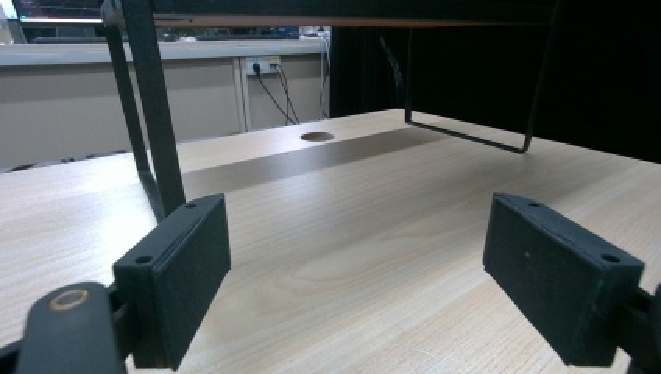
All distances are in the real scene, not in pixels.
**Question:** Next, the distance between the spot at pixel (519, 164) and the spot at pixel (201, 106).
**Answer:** around 53.7 in

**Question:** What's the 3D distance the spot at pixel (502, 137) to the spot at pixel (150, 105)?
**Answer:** around 16.6 in

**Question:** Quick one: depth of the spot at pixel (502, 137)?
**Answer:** around 17.4 in

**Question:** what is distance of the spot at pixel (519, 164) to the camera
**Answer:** around 14.1 in

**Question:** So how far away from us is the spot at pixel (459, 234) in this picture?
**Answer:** around 9.0 in

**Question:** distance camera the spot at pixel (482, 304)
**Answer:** around 6.6 in

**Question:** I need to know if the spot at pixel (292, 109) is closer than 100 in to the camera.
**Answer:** yes

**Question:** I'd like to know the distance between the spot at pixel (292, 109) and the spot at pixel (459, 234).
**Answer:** around 61.2 in

